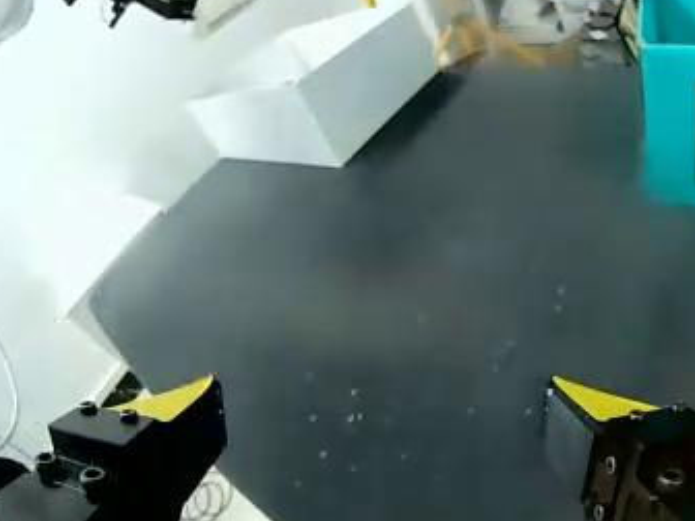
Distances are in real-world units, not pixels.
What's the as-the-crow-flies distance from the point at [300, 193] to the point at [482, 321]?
approx 355 millimetres

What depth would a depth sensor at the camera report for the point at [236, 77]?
Estimated at 845 millimetres.

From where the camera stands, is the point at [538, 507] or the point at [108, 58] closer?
The point at [538, 507] is nearer the lens.

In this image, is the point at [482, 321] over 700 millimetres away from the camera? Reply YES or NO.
NO

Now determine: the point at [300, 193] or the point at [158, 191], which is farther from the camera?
The point at [158, 191] is more distant.

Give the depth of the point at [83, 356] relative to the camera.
Somewhere near 1559 millimetres.

